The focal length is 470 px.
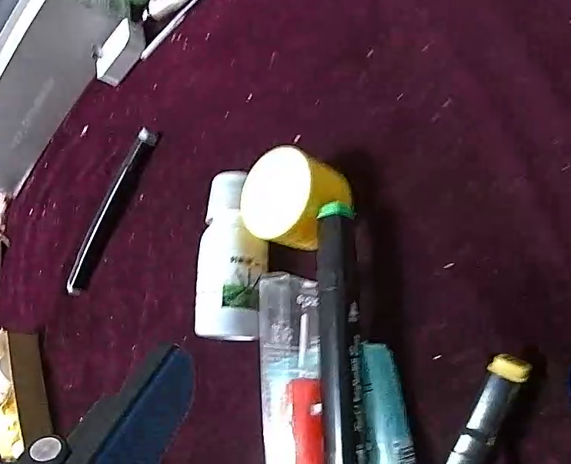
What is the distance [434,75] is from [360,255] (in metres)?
0.083

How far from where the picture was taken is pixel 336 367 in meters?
0.161

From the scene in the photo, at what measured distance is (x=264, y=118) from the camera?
254mm

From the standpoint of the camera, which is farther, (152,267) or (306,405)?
(152,267)

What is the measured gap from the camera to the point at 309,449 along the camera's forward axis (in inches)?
6.34

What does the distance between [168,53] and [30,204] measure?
272 mm

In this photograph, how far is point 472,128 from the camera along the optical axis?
0.170 meters

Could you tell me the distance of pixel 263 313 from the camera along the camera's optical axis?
0.185 meters

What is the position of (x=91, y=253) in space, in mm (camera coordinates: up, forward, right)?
(-17, 336, -148)

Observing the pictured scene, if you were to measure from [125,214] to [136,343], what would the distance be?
9.4cm

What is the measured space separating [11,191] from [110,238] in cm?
28.9

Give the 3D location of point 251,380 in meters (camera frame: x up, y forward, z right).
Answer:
(-0.072, 0.223, -0.019)

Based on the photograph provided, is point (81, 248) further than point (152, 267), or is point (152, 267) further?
point (81, 248)

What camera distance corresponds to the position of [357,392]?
6.32 inches

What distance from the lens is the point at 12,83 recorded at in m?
0.400

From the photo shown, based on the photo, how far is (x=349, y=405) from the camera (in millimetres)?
158

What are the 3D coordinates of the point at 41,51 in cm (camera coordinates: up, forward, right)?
(16.5, 38.4, -24.0)

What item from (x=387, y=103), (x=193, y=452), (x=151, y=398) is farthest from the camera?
(x=193, y=452)

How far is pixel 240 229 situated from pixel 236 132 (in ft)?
0.269

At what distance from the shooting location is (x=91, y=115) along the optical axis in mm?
421

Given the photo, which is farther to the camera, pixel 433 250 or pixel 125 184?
pixel 125 184

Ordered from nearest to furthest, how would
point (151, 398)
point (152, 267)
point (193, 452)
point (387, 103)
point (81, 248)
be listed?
point (151, 398) < point (387, 103) < point (193, 452) < point (152, 267) < point (81, 248)

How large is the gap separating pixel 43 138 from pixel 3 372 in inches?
9.84
